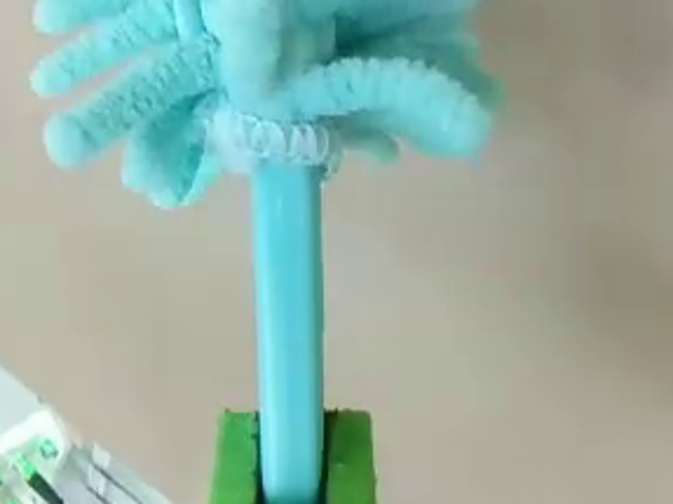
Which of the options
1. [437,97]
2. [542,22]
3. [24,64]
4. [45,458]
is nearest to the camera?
[437,97]

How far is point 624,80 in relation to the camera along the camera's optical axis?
0.247 m

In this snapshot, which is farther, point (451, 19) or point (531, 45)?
point (531, 45)

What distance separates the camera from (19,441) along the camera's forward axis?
0.633 m

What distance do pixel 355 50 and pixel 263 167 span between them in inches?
0.79

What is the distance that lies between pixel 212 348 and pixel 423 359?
102 mm

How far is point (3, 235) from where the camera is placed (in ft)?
1.387

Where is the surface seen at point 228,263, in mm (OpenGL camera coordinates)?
(-45, -5, -349)

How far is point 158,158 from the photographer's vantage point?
4.56 inches

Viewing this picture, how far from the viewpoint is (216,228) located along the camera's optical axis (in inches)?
13.63

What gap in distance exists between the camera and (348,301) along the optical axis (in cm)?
32.3

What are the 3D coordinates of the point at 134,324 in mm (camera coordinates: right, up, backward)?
(-95, -34, -390)

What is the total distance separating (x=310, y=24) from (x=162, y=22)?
0.020m

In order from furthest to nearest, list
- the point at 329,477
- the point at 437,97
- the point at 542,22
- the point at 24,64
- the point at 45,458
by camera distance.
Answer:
the point at 45,458 → the point at 24,64 → the point at 542,22 → the point at 329,477 → the point at 437,97

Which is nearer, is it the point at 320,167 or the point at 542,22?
the point at 320,167

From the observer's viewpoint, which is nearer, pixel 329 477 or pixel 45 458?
pixel 329 477

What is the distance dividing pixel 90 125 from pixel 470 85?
2.03 inches

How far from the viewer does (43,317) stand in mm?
425

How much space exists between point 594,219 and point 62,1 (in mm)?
196

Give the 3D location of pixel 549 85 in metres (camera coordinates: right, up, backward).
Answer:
(0.068, 0.052, -0.260)

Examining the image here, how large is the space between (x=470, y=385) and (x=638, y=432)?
0.064 m

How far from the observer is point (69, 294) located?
0.408m

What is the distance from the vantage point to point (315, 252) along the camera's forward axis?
119 millimetres
